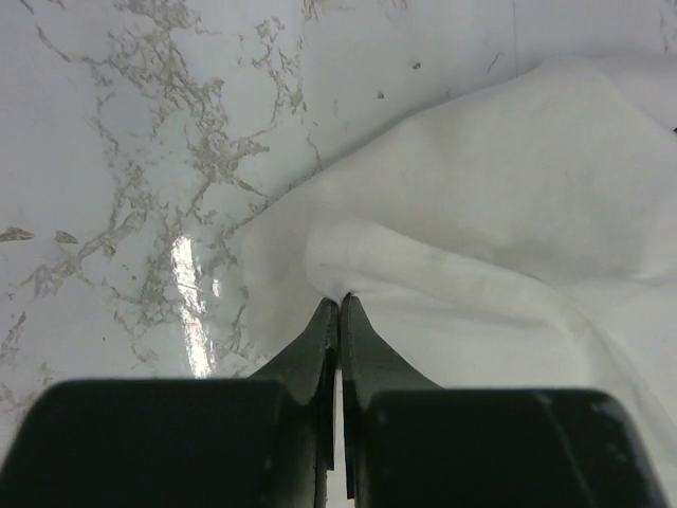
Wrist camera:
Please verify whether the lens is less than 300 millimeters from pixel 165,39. yes
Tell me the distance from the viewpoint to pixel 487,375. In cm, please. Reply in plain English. The range from the camera to pixel 487,375 is 20.5 centimeters.
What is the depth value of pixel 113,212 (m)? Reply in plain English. The z-distance from the camera to pixel 113,212 is 0.182 meters.
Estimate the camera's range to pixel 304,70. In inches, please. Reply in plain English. The distance between the lens and pixel 304,70 is 7.4 inches.
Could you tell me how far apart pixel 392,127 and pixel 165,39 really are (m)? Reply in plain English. The estimated distance from pixel 165,39 to pixel 392,127 is 0.107 meters.
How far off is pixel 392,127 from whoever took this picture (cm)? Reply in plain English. Pixel 392,127 has a depth from the camera of 19.4 centimeters.
